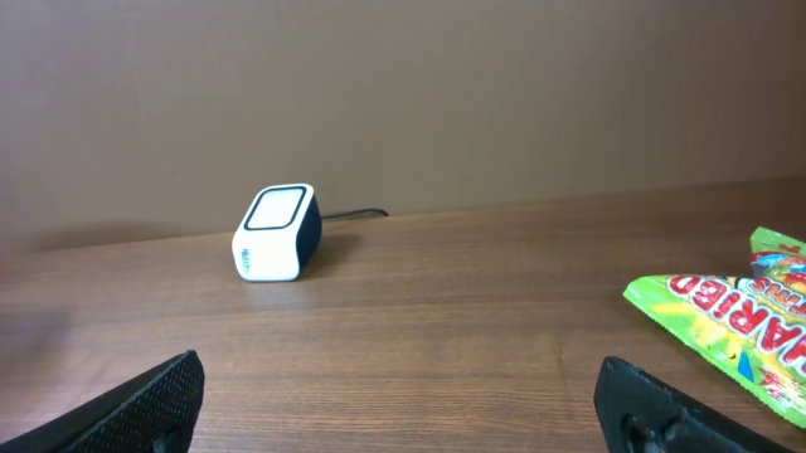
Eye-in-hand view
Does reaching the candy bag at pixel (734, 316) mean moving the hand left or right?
right
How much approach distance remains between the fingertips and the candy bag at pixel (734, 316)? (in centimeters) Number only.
17.1
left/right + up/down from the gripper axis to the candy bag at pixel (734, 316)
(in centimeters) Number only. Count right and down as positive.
24.4, 11.3
